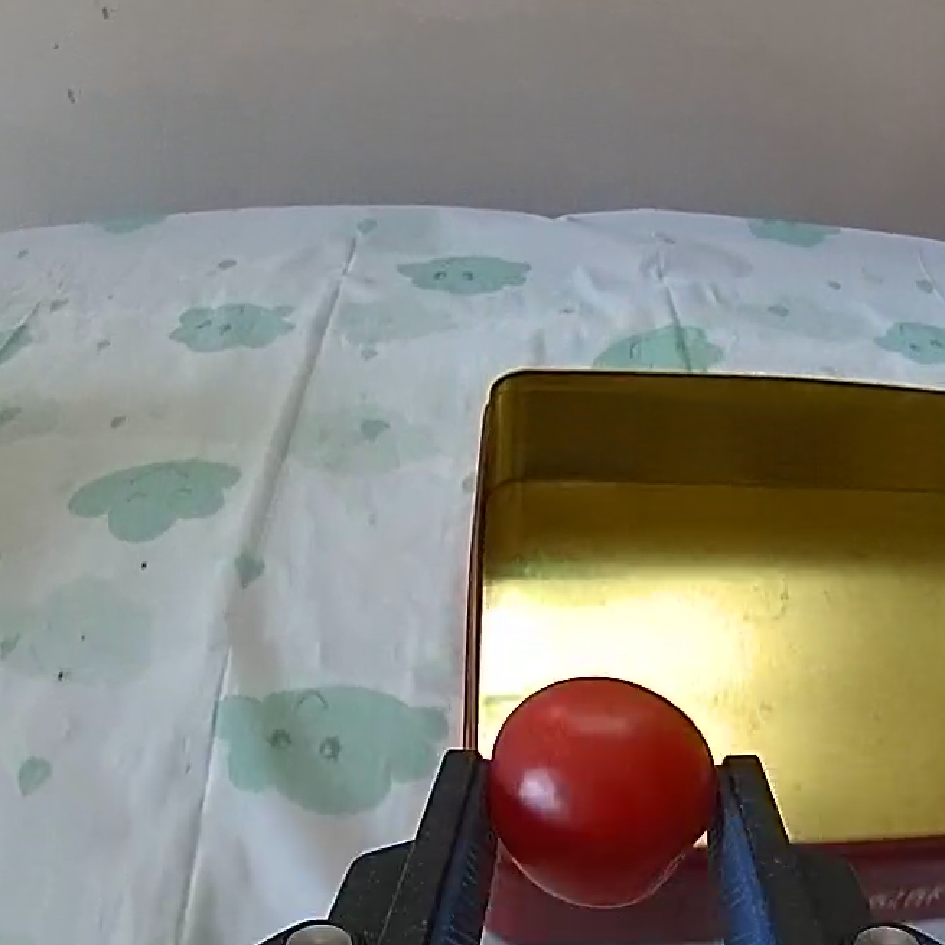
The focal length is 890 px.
1.6in of clearance, enough for the red tomato?
Answer:
yes
Checking: how far is the red tomato from my camera right now in inches? Reply in plain English.
Answer:
The depth is 4.3in.
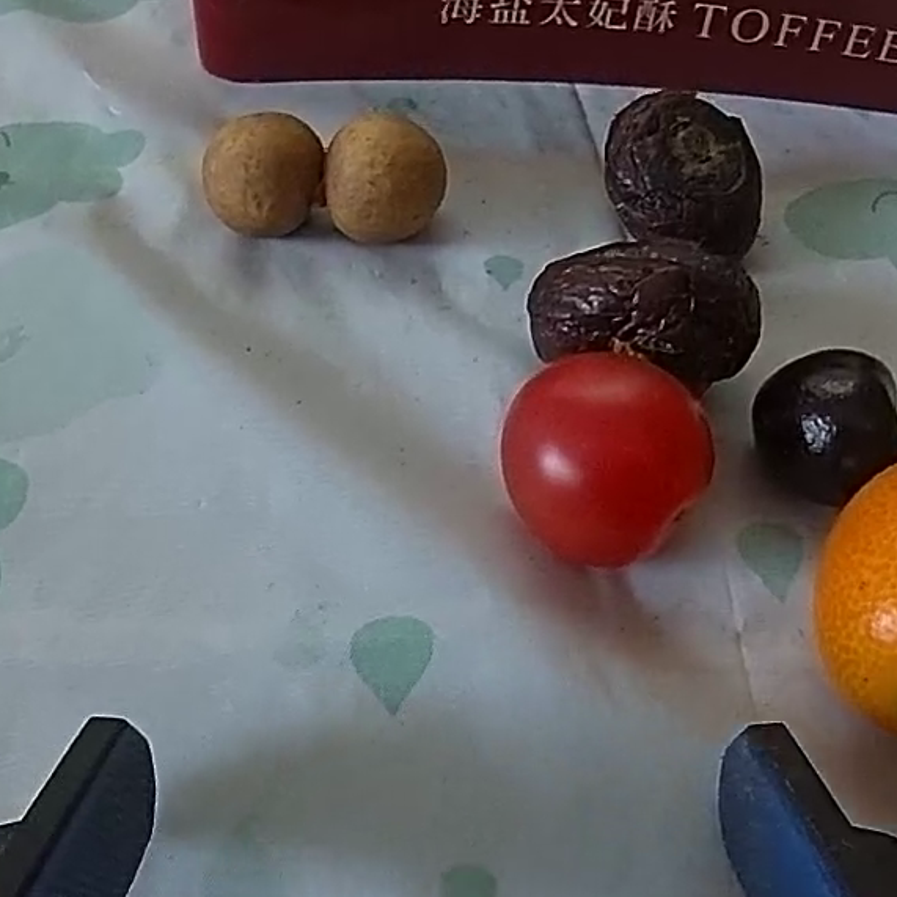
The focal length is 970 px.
Checking: how far is the red tomato from my camera right now in inches? Reply in plain English.
Answer:
The depth is 5.2in.
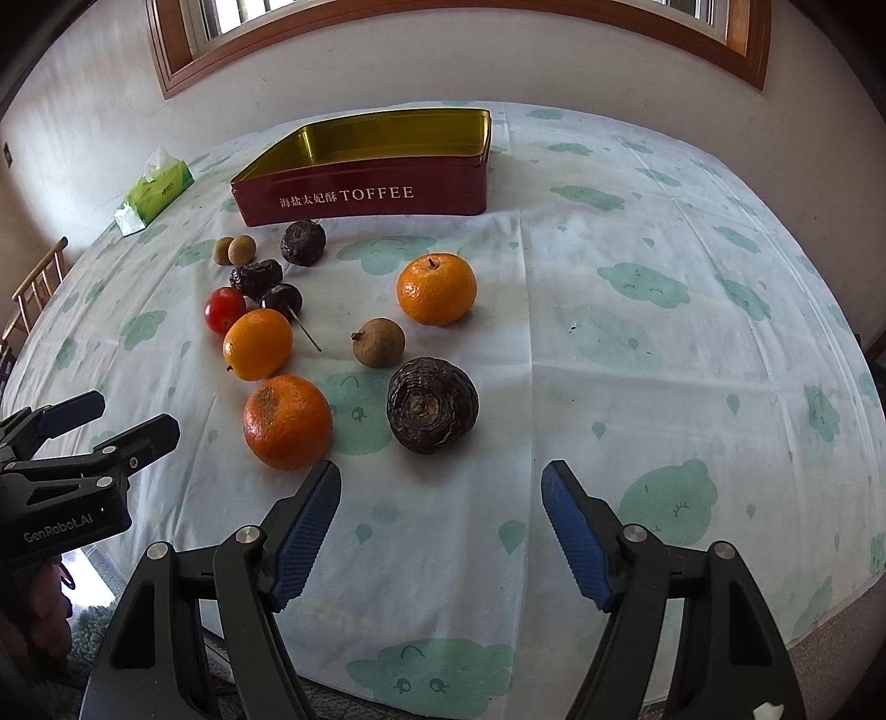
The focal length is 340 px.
Checking: how far is the orange fruit at column 438, row 286 from my camera right now in inches? Reply in plain English.
Answer:
The depth is 6.4in.
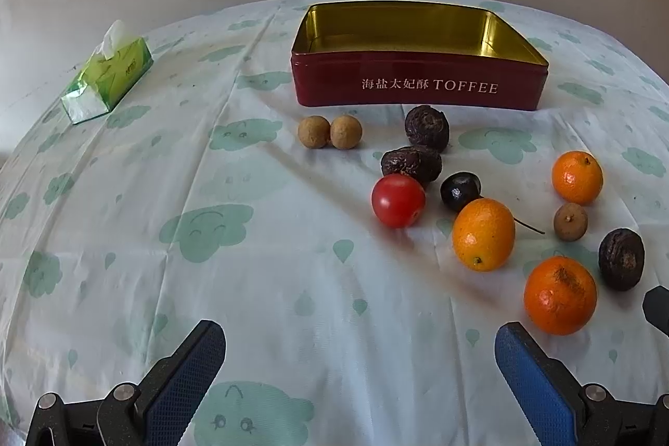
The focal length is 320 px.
Checking: how far is the red tomato from my camera right now in inches? Reply in plain English.
Answer:
The depth is 6.9in.
